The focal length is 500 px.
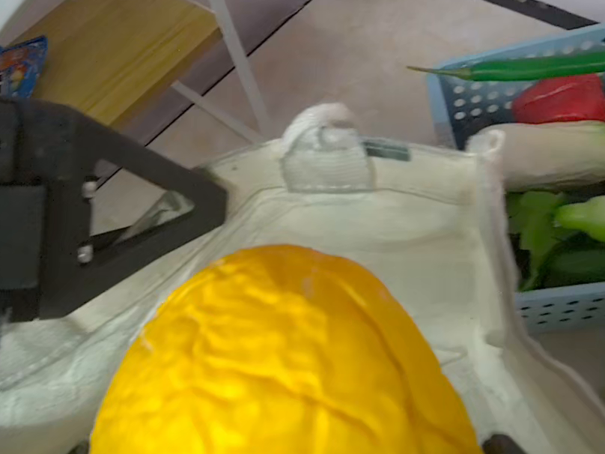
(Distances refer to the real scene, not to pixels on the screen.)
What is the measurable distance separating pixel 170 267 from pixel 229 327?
5.70 inches

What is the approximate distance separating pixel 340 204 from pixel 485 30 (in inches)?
16.58

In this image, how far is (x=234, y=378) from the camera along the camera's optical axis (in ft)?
0.245

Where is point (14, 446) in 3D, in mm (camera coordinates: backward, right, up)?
(-219, -123, -86)

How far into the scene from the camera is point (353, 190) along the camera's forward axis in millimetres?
213

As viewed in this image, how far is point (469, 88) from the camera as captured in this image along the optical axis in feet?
1.399

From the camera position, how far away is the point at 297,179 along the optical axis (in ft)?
0.700

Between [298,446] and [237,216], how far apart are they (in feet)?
0.530

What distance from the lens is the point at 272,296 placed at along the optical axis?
0.272ft

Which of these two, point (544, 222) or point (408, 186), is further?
point (544, 222)

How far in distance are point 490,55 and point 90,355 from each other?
36.9 centimetres

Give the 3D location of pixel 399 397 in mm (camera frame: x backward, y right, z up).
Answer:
(-75, 14, -22)

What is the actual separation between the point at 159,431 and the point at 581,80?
17.13 inches

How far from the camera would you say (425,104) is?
514 millimetres

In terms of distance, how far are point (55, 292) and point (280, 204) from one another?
0.097 m

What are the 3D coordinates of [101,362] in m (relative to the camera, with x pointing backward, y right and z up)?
(-0.225, -0.089, -0.055)

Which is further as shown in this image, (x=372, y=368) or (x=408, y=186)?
(x=408, y=186)

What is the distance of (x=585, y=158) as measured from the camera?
36.7cm

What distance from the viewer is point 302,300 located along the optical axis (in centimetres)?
8.2

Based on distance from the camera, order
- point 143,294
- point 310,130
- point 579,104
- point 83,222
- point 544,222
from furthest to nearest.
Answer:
point 579,104 → point 544,222 → point 143,294 → point 310,130 → point 83,222

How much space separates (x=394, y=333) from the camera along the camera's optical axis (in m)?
0.082

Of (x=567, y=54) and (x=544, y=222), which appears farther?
(x=567, y=54)

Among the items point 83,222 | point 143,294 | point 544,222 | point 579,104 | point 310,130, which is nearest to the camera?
point 83,222
